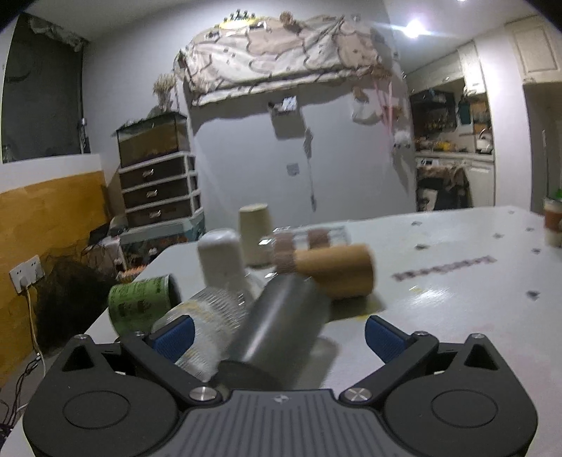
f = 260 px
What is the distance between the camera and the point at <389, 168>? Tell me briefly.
Somewhere near 123.1 centimeters.
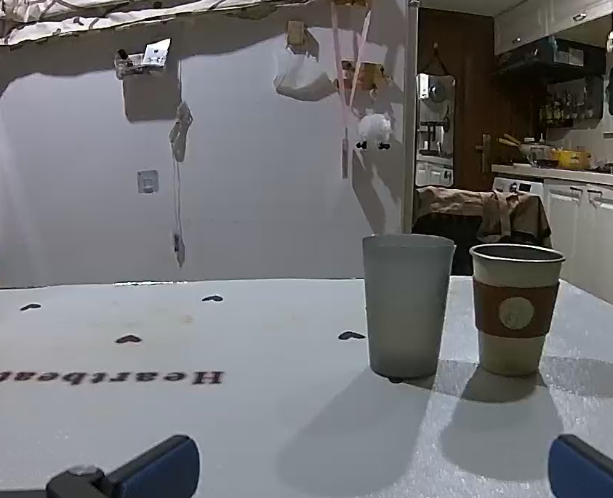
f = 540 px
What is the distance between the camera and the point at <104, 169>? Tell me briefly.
Somewhere near 135.5 centimeters.
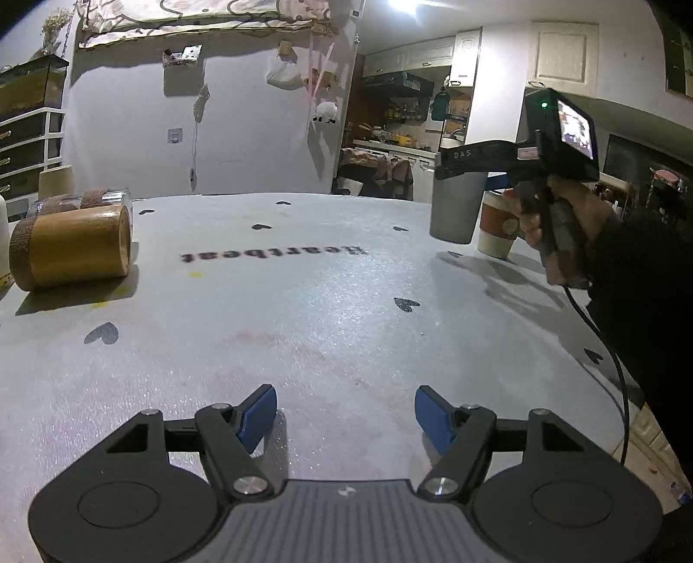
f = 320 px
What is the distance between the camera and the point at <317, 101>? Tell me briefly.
Somewhere near 107.8 centimeters.
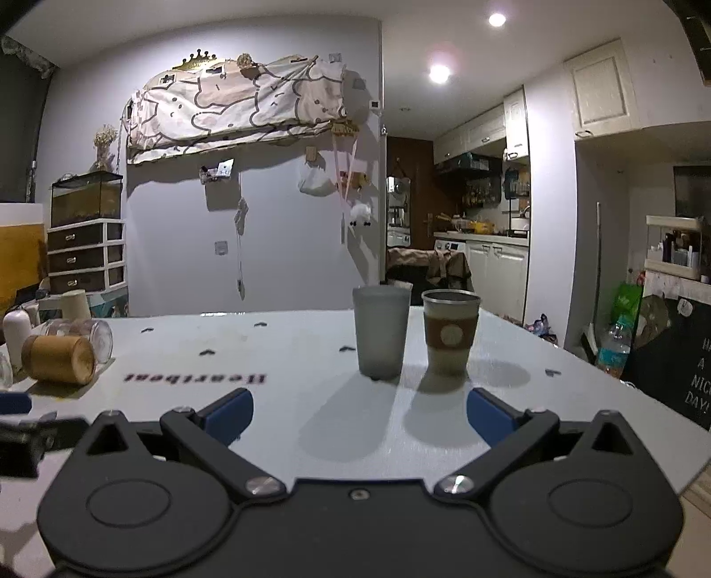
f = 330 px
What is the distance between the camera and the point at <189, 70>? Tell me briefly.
Somewhere near 104.2 centimeters.
